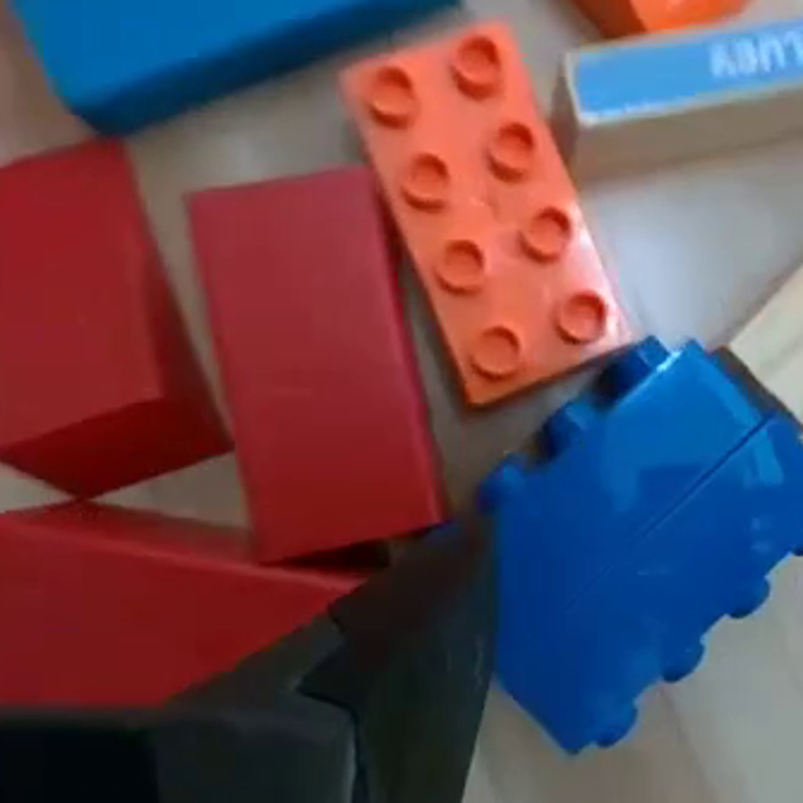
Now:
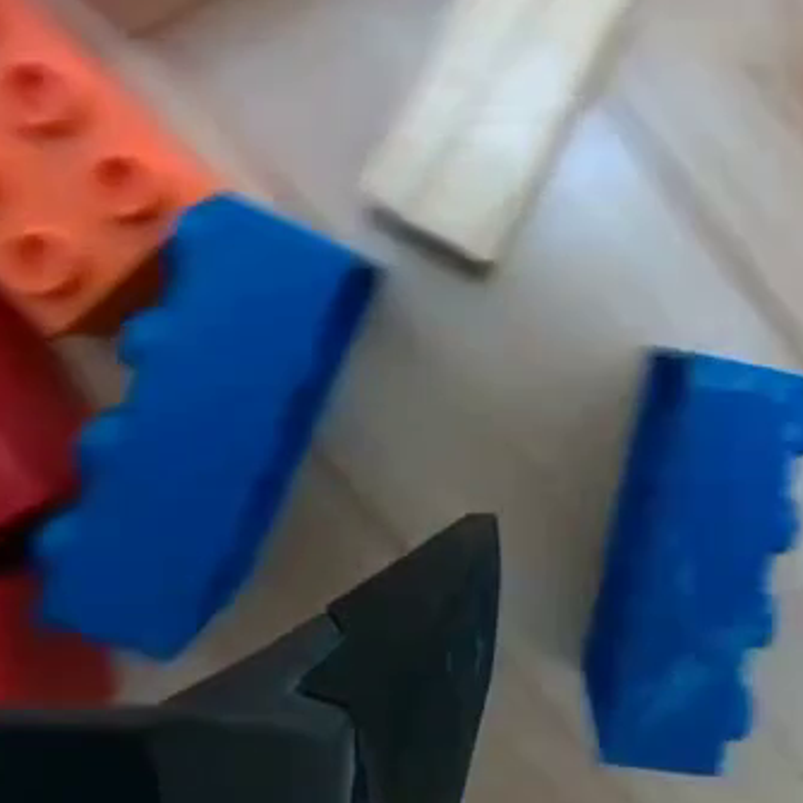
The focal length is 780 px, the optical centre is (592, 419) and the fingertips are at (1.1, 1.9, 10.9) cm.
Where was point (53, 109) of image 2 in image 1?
[558, 246]
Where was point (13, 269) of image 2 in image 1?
[473, 346]
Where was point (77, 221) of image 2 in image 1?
[535, 328]
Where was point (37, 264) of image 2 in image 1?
[493, 349]
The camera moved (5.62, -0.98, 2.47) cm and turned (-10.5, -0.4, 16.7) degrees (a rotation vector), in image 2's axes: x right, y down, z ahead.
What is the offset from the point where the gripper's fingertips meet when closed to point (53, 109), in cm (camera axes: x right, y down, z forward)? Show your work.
In image 1: (558, 246)
Lens distortion: small
Without the rotation = (558, 246) rotated by (10.5, 0.4, -16.7) degrees = (489, 108)
Parallax in x = 489 − 53 = 436 px
Pixels from centre = 489 − 592 = -103 px
Depth = (focal length × move right − pixels from centre × move ahead) / parallax = (780 × 5.62 − (-103) × 2.47) / 436 = (4383.6 − (-254.41)) / 436 = 4638.01 / 436 = 10.6 cm
Right of the camera = (x − centre x) × depth / focal length = (53 − 592) × 10.6 / 780 = -7.3 cm
Down from the camera = (y − centre y) × depth / focal length = (109 − 419) × 10.6 / 780 = -4.2 cm
Offset = (right, down, depth) − fingertips = (-7.3, -4.2, 10.6) − (1.1, 1.9, 10.9) = (-8.4, -6.1, -0.3) cm
If I closed now, would that point be between the fingertips? no
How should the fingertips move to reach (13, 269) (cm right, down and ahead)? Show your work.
In image 1: (473, 346)
Lens distortion: small
Without the rotation = (473, 346) rotated by (10.5, 0.4, -16.7) degrees = (437, 238)
Parallax in x = 437 − 13 = 424 px
Pixels from centre = 437 − 592 = -155 px
Depth = (focal length × move right − pixels from centre × move ahead) / parallax = (780 × 5.62 − (-155) × 2.47) / 424 = (4383.6 − (-382.85)) / 424 = 4766.45 / 424 = 11.2 cm
Right of the camera ≈ -8.5 cm
Down from the camera ≈ -2.2 cm
Offset = (right, down, depth) − fingertips = (-8.5, -2.2, 11.2) − (1.1, 1.9, 10.9) = (-9.6, -4.1, 0.3) cm
If I closed now, would that point be between the fingertips? no
